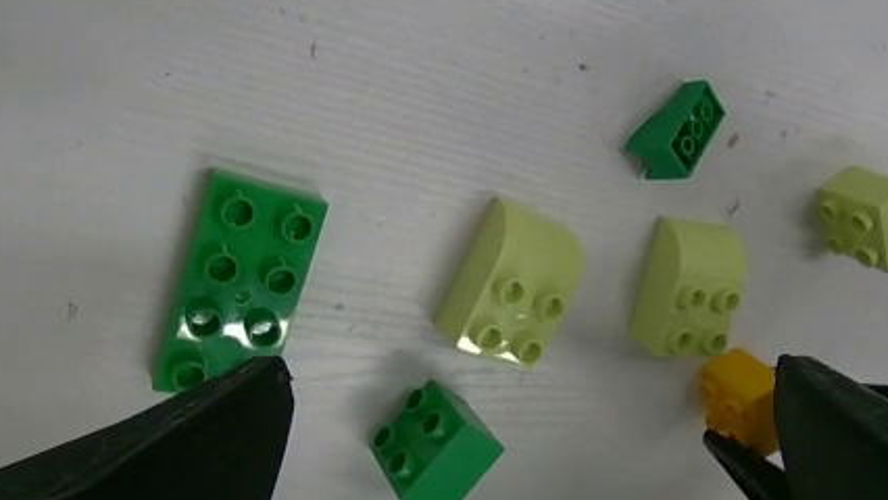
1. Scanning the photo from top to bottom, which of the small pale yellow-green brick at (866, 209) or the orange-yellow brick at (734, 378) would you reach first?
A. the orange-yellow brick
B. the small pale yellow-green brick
B. the small pale yellow-green brick
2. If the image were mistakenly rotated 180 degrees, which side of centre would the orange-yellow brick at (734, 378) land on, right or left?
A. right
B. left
B. left
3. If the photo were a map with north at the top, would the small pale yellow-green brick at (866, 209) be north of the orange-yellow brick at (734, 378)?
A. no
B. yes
B. yes
